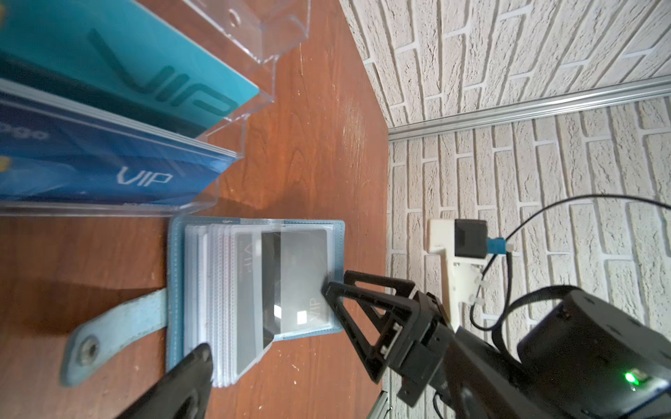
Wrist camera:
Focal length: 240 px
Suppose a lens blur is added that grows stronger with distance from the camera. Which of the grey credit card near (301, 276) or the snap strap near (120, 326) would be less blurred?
The snap strap

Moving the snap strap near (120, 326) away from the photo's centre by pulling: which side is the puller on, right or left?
Left

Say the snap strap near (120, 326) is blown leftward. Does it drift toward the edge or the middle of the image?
The edge

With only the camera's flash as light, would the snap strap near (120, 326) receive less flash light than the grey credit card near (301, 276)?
No

